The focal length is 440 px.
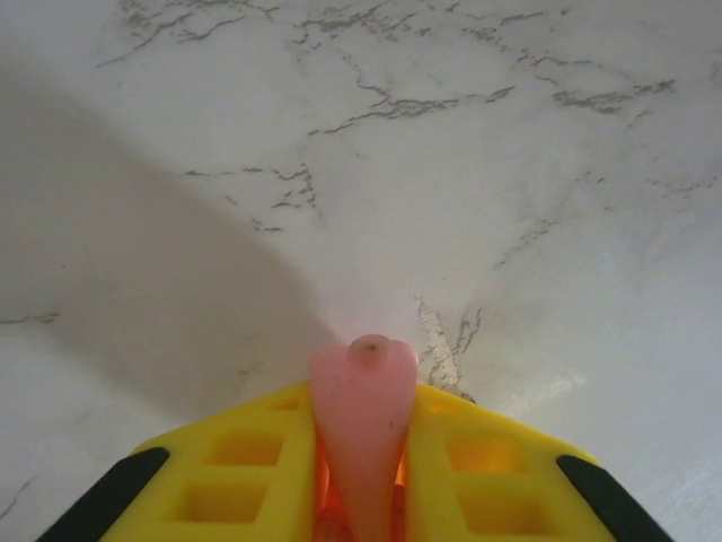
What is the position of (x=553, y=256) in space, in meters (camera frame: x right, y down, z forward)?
(0.045, -0.003, 0.103)

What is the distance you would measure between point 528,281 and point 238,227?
6.7cm

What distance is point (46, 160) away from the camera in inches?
3.65

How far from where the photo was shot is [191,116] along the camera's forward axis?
95 millimetres

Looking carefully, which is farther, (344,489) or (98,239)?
(98,239)

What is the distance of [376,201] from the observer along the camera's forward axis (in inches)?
3.90

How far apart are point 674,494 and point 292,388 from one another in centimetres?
10.0

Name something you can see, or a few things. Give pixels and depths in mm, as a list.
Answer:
- pink toy [364, 384]: 77 mm

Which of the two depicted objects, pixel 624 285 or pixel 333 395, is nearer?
pixel 333 395

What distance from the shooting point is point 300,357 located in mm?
100

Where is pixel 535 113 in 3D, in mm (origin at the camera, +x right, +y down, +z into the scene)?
(40, -36, 101)

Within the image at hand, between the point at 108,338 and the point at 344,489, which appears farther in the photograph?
the point at 108,338

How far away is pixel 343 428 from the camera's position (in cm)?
7.5

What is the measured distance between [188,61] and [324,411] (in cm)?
7.7

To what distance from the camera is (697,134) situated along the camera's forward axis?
0.104m

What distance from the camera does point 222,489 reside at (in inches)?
2.29

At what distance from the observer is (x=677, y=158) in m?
0.104

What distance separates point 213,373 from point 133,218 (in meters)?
0.038
